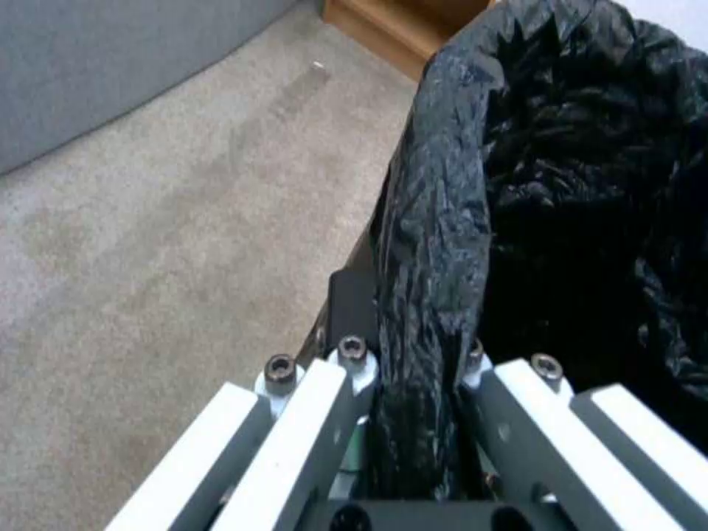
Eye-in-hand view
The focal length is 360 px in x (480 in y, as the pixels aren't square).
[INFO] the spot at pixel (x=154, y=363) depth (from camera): 38.1 cm
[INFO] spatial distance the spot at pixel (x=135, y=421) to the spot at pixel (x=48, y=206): 24.2 cm
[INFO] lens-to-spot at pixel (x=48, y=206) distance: 43.1 cm
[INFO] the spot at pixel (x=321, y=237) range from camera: 55.5 cm
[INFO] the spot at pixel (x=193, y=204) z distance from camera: 50.6 cm
